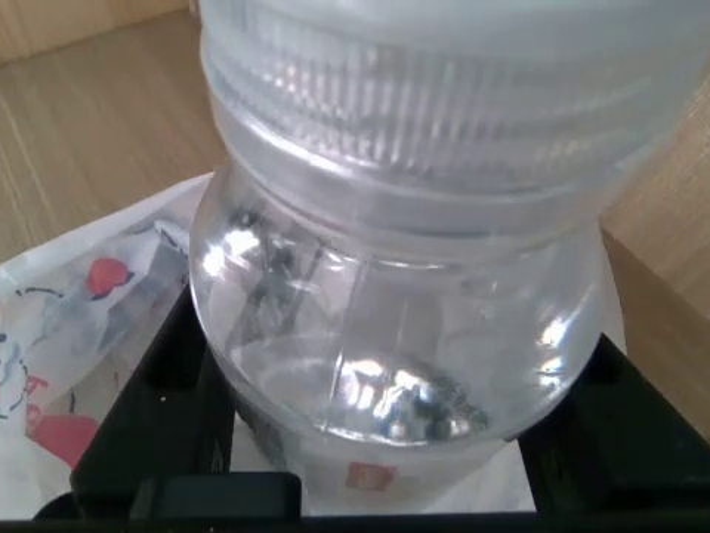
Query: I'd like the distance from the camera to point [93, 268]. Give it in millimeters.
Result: 275 millimeters or so.
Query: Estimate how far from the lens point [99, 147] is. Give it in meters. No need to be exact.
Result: Looks like 0.37 meters.
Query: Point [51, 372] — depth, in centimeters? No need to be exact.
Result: It's 26 centimeters away.
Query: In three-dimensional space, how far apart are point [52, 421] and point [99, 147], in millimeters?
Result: Looks like 214 millimeters.
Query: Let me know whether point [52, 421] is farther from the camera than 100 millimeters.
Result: yes
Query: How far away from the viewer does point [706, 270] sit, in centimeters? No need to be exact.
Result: Approximately 34 centimeters.
